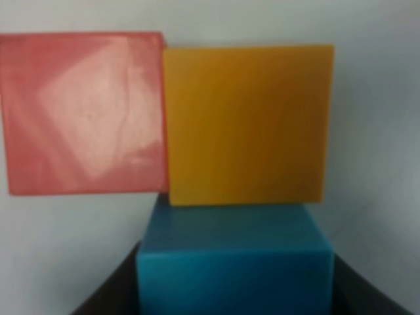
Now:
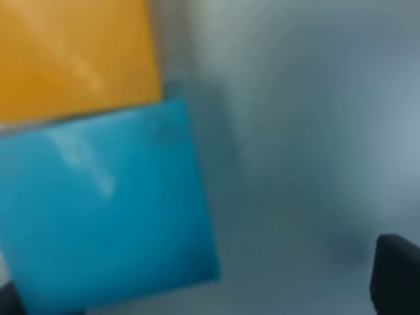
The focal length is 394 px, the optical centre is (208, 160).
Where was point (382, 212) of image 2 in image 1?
out of view
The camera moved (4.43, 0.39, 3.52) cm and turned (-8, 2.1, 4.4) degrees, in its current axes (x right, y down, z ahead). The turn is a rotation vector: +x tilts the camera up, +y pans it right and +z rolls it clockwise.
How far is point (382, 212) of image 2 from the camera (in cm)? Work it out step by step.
Match in image 1: out of view, so can't triangulate
Estimated depth ≈ 12.3 cm
